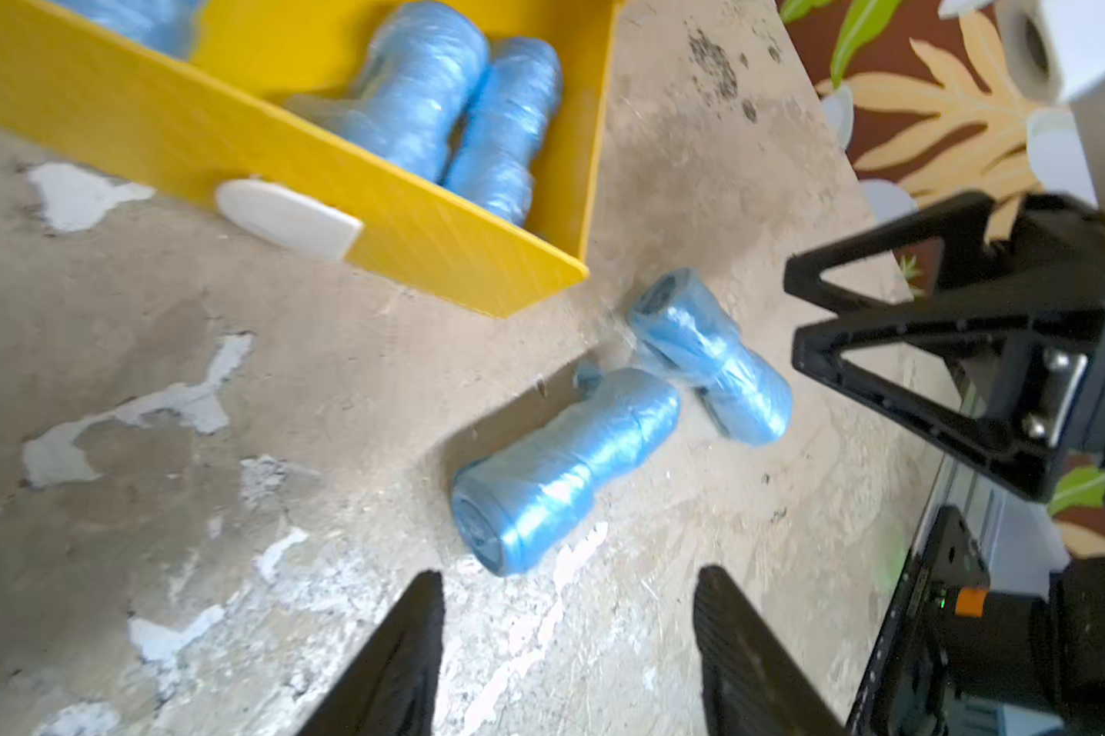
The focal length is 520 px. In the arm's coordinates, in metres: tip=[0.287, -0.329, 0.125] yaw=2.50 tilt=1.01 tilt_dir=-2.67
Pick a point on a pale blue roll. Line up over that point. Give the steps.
Pale blue roll: at (523, 494)
Going straight down, the gripper lands at: (392, 568)
Offset right in the image ≈ 0.031 m
Offset up in the image ≈ 0.022 m
Image right, in the arm's axes = (cos(yaw), sin(yaw)) = (cos(2.50), sin(2.50)) = (-0.801, 0.598)
Image up, in the arm's axes = (-sin(yaw), cos(yaw)) = (-0.598, -0.801)
Move = offset right · image right + offset up · image up = 0.031 · (-0.801, 0.598) + 0.022 · (-0.598, -0.801) = (-0.038, 0.001) m
Target = tip + move = (0.287, -0.329) + (-0.038, 0.001) = (0.249, -0.328) m
Length of the move = √((-0.038)² + 0.001²) = 0.038 m
Already lined up (within 0.02 m)? 0.038 ≥ 0.02, so no
